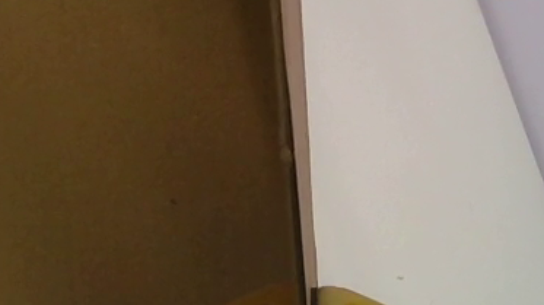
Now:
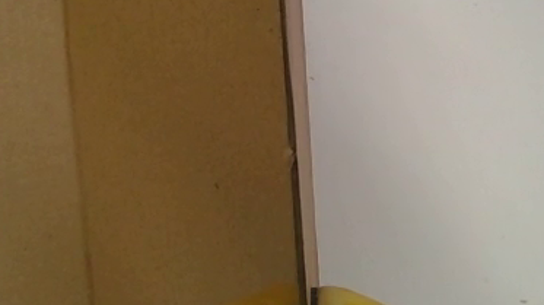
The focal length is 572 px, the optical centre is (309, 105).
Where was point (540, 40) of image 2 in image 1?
[449, 18]
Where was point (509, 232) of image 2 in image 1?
[396, 209]
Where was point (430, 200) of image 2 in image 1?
[337, 166]
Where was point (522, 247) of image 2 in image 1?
[403, 224]
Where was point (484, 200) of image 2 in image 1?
[381, 173]
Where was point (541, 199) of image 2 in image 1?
[425, 178]
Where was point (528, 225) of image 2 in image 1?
[411, 203]
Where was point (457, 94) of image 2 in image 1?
[375, 56]
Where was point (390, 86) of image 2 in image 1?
[318, 34]
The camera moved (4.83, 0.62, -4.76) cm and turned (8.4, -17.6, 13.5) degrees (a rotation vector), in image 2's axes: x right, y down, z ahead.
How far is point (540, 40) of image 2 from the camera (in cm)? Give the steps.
Match in image 1: (449, 18)
Lens distortion: small
Corrected for the turn = (449, 18) rotated by (-8.4, 17.6, -13.5) degrees = (633, 41)
Disparity in x = 633 - 540 = 93 px
Pixels from centre = 633 - 309 = 324 px
Depth = (focal length * move right - pixels from centre * move ahead) / disparity = (572 * 4.83 - 324 * (-4.76)) / 93 = (2762.76 - (-1542.24)) / 93 = 4305 / 93 = 46.3 cm
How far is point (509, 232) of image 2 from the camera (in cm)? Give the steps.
Match in image 1: (396, 209)
Lens distortion: small
Corrected for the turn = (396, 209) rotated by (-8.4, 17.6, -13.5) degrees = (635, 266)
Disparity in x = 635 - 509 = 126 px
Pixels from centre = 635 - 309 = 326 px
Depth = (focal length * move right - pixels from centre * move ahead) / disparity = (572 * 4.83 - 326 * (-4.76)) / 126 = (2762.76 - (-1551.76)) / 126 = 4314.52 / 126 = 34.2 cm
